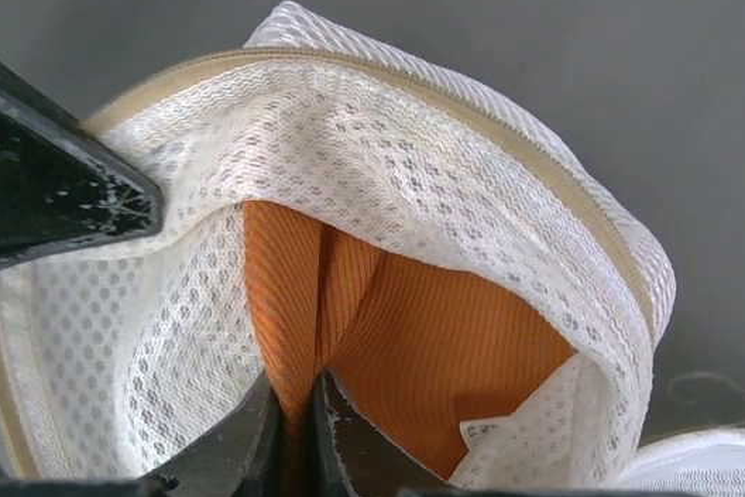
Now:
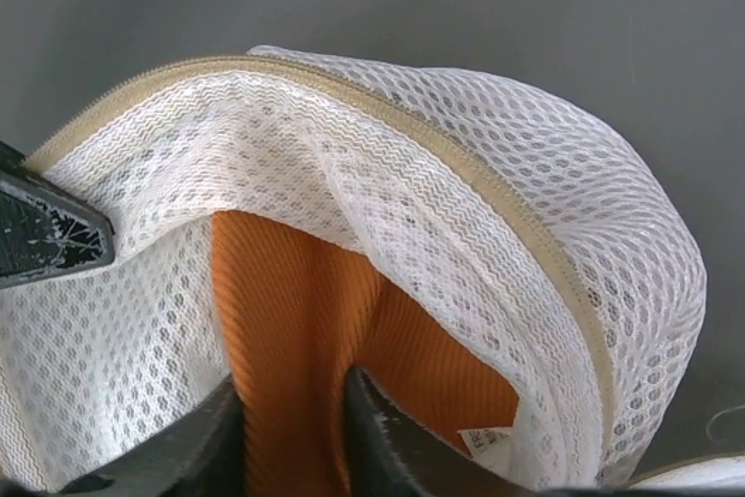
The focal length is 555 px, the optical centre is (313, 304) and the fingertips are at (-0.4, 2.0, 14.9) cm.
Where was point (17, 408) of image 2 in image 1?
[45, 387]
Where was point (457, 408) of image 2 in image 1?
[461, 401]
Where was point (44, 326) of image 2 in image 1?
[73, 306]
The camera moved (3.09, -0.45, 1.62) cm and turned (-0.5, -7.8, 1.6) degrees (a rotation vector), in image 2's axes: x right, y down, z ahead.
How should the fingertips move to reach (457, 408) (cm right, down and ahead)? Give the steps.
Match in image 1: (461, 401)
Lens distortion: small
With the camera's turn undone = (461, 401) rotated by (0.5, 7.8, -1.6) degrees = (548, 395)
Shift in x = 548 - 457 = 91 px
Pixels from centre = 548 - 313 = 235 px
Depth = (focal length × move right - pixels from centre × move ahead) / shift = (555 × 3.09 - 235 × 1.62) / 91 = (1714.95 - 380.7) / 91 = 1334.25 / 91 = 14.7 cm
Right of the camera = (x - centre x) × depth / focal length = (457 - 313) × 14.7 / 555 = 3.8 cm
Down from the camera = (y - centre y) × depth / focal length = (408 - 304) × 14.7 / 555 = 2.8 cm
From the fingertips = (right, down, depth) - fingertips = (3.8, 2.8, 14.7) - (-0.4, 2.0, 14.9) = (4.2, 0.8, -0.2) cm
If I closed now, would that point be between the fingertips? maybe
